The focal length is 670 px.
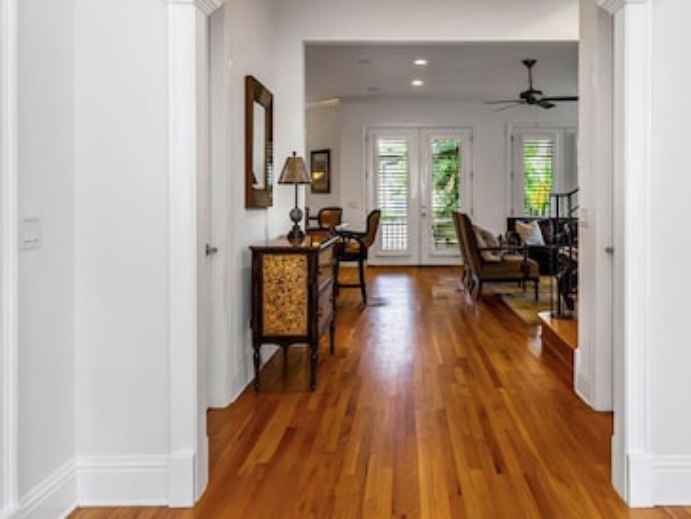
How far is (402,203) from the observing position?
11985mm

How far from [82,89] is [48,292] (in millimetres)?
803

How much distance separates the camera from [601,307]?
3636mm

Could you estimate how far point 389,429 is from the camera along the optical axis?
352 cm

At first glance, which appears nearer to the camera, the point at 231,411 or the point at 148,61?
the point at 148,61

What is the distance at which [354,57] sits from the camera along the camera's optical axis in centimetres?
829

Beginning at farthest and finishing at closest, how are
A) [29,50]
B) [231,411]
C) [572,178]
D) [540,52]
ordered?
[572,178] → [540,52] → [231,411] → [29,50]

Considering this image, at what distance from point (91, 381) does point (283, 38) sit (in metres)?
3.69

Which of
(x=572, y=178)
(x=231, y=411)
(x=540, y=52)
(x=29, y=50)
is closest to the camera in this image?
(x=29, y=50)

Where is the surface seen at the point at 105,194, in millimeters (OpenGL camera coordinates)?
(-937, 260, -2748)

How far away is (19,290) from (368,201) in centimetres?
975

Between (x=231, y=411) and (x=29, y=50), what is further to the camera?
(x=231, y=411)

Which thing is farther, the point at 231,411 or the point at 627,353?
the point at 231,411

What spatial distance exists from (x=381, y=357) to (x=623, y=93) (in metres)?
3.13

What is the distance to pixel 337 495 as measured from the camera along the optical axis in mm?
2731

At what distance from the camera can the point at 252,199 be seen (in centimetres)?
456

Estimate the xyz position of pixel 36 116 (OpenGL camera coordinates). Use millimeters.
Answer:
(-1090, 513, -2508)

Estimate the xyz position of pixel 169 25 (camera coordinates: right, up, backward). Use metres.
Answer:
(-0.68, 0.92, -2.69)

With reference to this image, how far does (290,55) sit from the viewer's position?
18.4 ft

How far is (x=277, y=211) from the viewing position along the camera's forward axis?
18.4ft

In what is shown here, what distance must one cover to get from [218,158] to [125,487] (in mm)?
1998

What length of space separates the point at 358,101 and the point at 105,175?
9.46 meters

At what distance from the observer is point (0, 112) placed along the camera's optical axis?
7.51 feet
